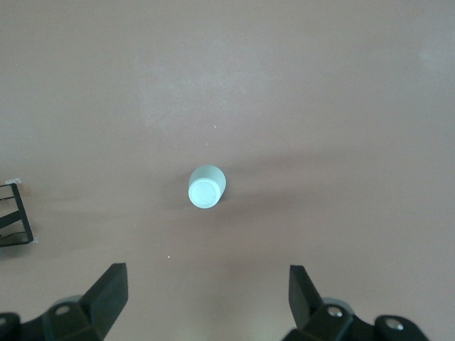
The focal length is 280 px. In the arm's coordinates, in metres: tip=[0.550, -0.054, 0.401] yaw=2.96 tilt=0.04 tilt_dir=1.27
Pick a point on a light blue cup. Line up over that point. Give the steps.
Light blue cup: pixel (207, 179)
Where the gripper would land: (223, 169)
Gap right in the picture ≈ -0.025 m
Gap up in the picture ≈ -0.006 m
Picture right, in the arm's axes = (cos(yaw), sin(yaw)) = (cos(2.96), sin(2.96)) = (-0.984, 0.181)
Picture up, in the arm's axes = (-sin(yaw), cos(yaw)) = (-0.181, -0.984)
Move = gap right × picture right + gap up × picture up = -0.025 × (-0.984, 0.181) + (-0.006) × (-0.181, -0.984) = (0.026, 0.001) m
Target = tip + move = (0.550, -0.054) + (0.026, 0.001) = (0.576, -0.053) m
Distance to move = √(0.026² + 0.001²) = 0.026 m
Already lined up (within 0.02 m)? 0.026 ≥ 0.02, so no
